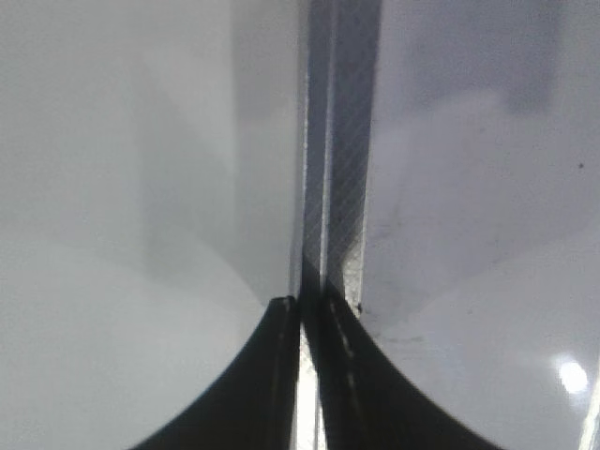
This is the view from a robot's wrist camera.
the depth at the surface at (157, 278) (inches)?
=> 4.7 inches.
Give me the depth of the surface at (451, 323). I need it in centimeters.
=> 12.7 centimeters.
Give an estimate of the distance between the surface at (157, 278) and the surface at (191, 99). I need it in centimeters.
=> 4.6 centimeters.
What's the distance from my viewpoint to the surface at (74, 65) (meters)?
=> 0.102 meters.
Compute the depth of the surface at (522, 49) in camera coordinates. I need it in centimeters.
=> 10.7 centimeters.
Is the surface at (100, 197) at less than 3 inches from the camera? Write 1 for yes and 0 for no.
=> 0
